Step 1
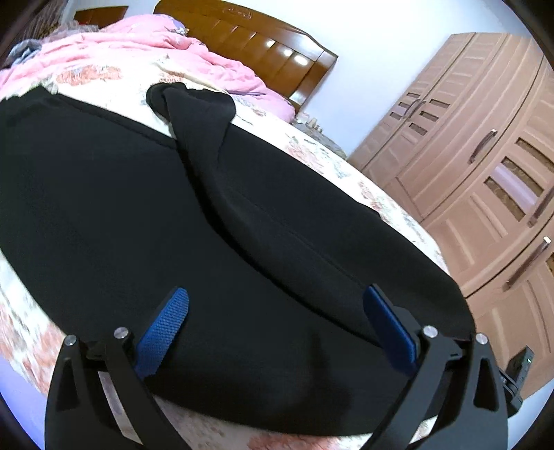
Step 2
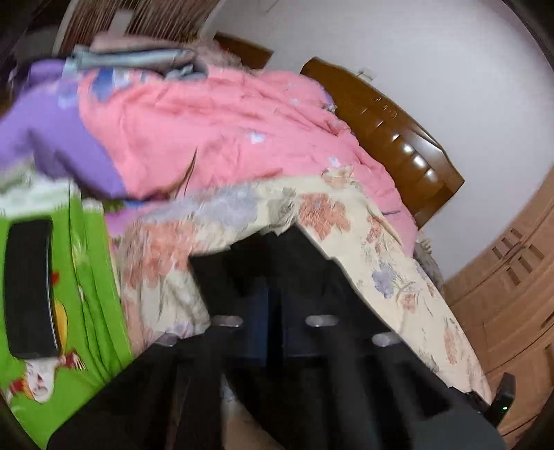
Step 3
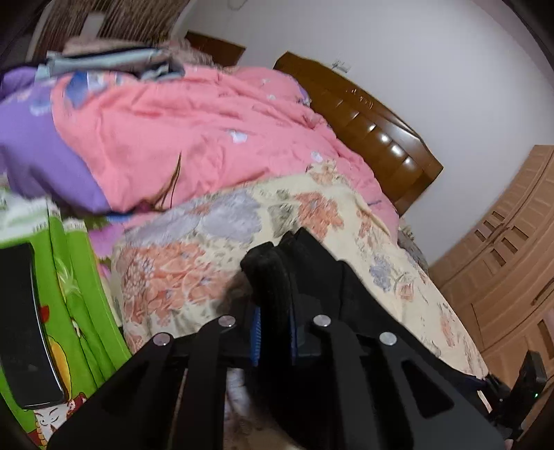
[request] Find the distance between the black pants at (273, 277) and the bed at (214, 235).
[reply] 8.1 centimetres.
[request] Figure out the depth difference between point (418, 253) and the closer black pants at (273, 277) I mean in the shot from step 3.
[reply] 140.1 centimetres.
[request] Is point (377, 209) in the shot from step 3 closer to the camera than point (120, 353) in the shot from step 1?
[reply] No.
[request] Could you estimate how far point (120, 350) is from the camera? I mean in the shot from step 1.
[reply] 4.8 centimetres.
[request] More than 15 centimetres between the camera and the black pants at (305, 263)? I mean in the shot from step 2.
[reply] Yes.
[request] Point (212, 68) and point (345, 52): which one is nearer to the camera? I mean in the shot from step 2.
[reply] Point (212, 68).
